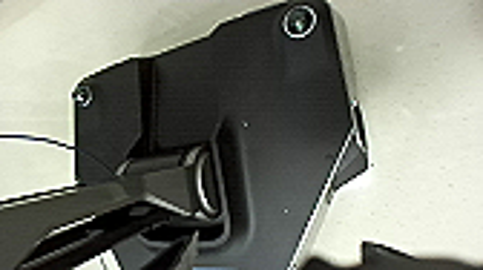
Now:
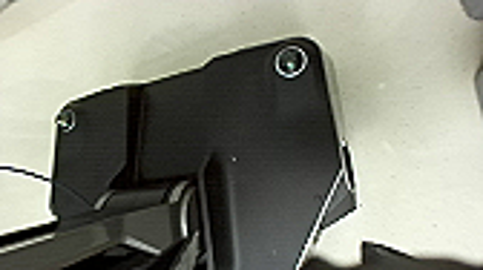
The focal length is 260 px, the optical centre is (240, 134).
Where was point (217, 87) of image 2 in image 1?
[225, 53]
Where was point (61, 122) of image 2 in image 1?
[77, 96]
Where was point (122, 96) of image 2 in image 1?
[133, 68]
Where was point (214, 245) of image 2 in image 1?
[229, 205]
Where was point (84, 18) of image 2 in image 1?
out of view
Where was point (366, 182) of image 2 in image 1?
[379, 145]
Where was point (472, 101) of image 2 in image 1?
out of view
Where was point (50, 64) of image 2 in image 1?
[61, 44]
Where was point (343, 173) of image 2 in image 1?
[355, 132]
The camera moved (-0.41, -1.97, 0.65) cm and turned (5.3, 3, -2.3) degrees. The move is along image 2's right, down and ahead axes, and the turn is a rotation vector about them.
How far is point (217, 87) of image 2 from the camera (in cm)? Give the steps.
In image 1: (225, 53)
Lens distortion: small
With the camera's turn undone = (225, 53) rotated by (-5.3, -3, 2.3) degrees = (215, 78)
Shift in y = 78 - 87 = -9 px, too small to triangulate
Depth by eye ≈ 49.4 cm
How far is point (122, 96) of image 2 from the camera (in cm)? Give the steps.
In image 1: (133, 68)
Lens distortion: small
With the camera's turn undone = (133, 68) rotated by (-5.3, -3, 2.3) degrees = (121, 87)
Shift in y = 87 - 96 = -9 px, too small to triangulate
Depth by eye ≈ 58.5 cm
